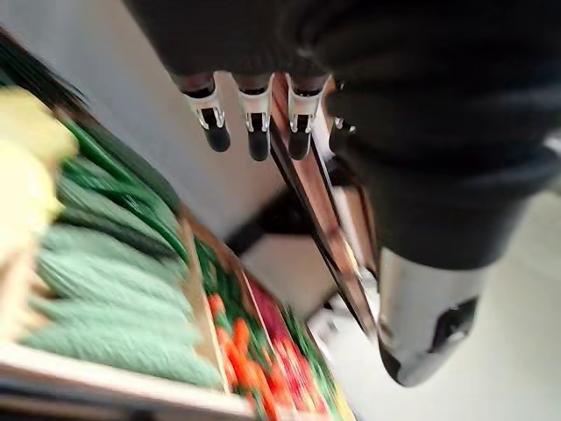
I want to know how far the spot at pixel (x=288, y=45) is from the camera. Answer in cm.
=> 7.2 centimetres.
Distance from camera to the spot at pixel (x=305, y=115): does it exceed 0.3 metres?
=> Nope.
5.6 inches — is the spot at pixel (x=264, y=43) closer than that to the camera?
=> Yep.
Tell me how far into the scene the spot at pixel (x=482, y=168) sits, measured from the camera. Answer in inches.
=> 2.2 inches.
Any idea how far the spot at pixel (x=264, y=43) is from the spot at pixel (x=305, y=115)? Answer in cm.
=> 11.2 centimetres.
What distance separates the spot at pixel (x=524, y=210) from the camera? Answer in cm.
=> 6.3 centimetres.
